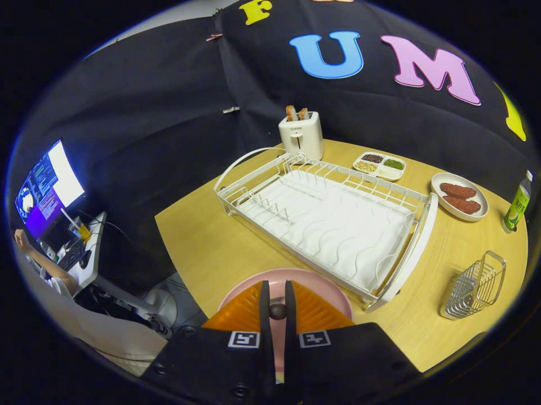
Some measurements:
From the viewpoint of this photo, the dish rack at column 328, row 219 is 35.9 cm away.
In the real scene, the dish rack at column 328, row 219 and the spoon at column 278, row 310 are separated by 28.4 cm, point to point.
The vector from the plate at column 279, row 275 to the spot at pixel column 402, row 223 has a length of 26.6 cm.
